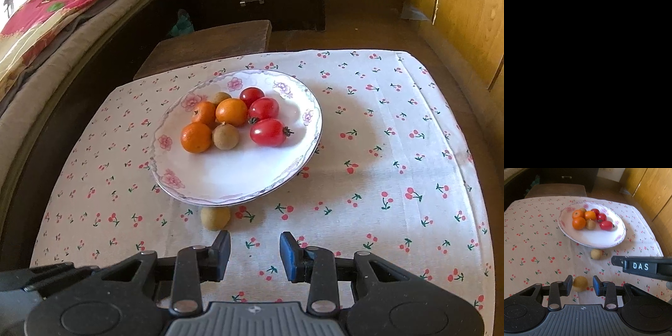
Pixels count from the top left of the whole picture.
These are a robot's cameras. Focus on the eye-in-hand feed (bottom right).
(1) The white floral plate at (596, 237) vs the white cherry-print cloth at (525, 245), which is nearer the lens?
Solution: the white cherry-print cloth
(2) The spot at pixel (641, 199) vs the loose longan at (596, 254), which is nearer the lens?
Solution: the loose longan at (596, 254)
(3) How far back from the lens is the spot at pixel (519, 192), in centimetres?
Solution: 38.3 cm
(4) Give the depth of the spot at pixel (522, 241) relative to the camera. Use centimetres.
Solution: 19.9 cm
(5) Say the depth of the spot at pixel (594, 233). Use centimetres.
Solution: 25.6 cm
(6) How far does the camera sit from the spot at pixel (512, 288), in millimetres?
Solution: 140 mm
